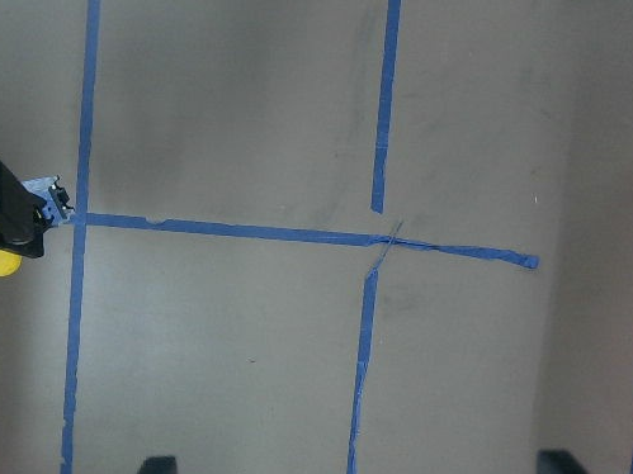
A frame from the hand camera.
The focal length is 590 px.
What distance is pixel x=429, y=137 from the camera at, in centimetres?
47.9 centimetres
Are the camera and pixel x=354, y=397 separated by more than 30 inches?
no
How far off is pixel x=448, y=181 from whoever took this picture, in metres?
0.481 metres
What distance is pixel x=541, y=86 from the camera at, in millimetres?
477 millimetres
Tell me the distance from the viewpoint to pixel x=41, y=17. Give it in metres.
0.478 metres
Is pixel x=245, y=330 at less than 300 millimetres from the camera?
no
